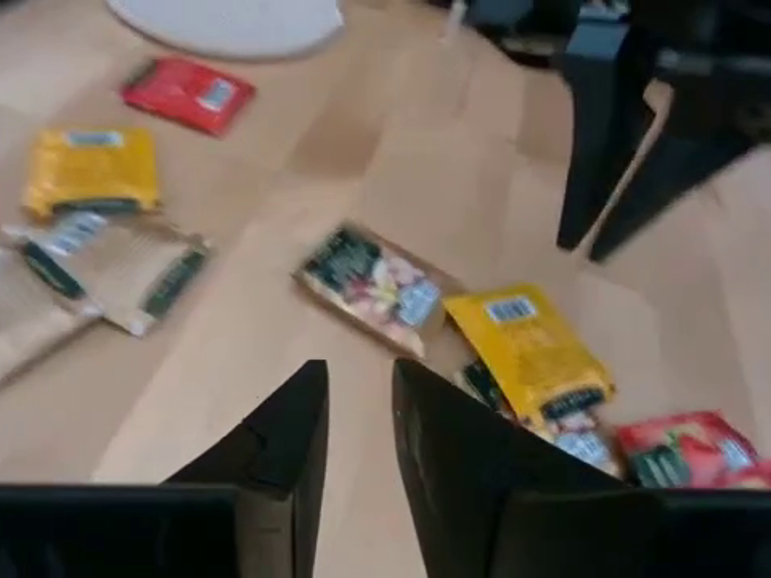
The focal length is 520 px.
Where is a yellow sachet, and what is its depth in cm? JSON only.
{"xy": [93, 162], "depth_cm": 28.4}
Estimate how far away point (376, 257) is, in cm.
28.1
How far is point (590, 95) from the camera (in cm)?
20.4
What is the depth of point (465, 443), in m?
0.069
